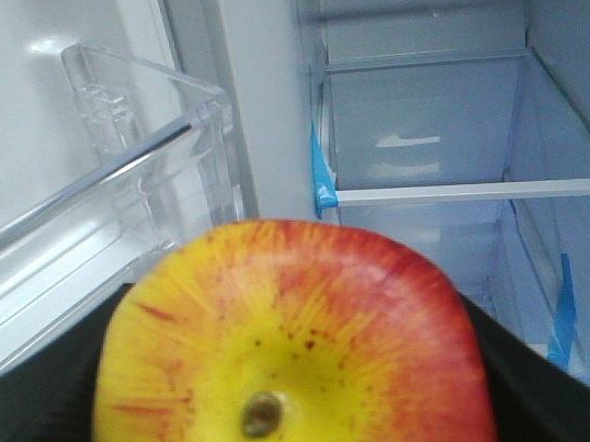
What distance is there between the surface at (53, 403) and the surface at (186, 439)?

1.9 centimetres.

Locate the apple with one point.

(294, 350)

